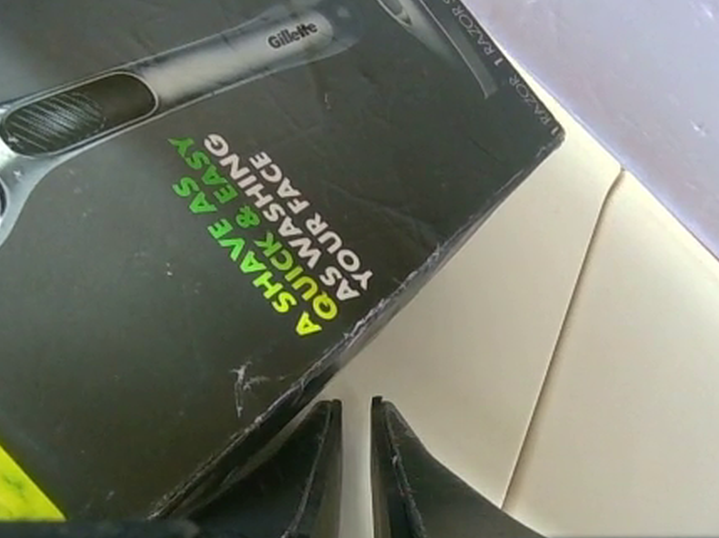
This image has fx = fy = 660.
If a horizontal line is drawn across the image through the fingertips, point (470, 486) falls below it.
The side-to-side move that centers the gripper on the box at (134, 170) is 2.9 cm to the left.
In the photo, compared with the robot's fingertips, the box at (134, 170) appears higher.
